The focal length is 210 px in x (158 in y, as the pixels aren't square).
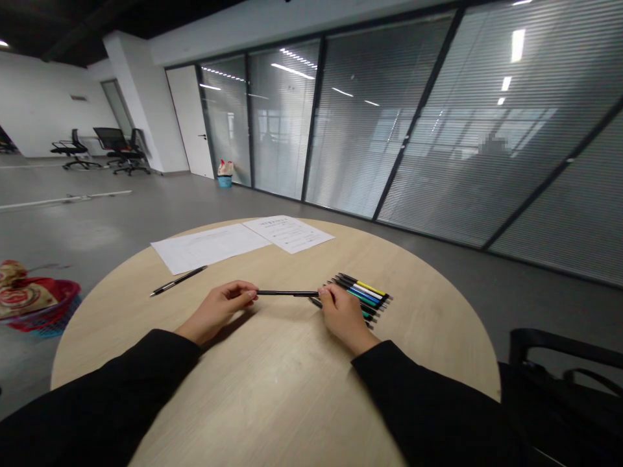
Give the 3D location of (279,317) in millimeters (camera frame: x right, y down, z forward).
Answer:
(-65, 223, 409)

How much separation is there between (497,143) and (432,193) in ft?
13.794

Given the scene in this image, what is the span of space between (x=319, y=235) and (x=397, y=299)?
1.192 ft

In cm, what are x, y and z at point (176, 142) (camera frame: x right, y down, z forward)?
(-281.9, -251.8, 410.0)

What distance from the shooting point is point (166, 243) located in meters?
0.598

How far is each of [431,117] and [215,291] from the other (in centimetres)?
801.6

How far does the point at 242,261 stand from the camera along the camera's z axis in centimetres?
56.1

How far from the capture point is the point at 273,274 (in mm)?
532

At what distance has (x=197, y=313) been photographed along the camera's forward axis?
316mm

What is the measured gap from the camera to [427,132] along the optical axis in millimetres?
6644

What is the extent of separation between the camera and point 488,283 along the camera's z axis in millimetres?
2164

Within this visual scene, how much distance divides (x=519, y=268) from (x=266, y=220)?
2.591 metres

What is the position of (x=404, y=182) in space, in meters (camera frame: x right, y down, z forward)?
(1.768, -1.298, 4.149)

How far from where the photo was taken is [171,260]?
1.726ft

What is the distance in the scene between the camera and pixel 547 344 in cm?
62.0

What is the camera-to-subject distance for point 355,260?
0.627 m
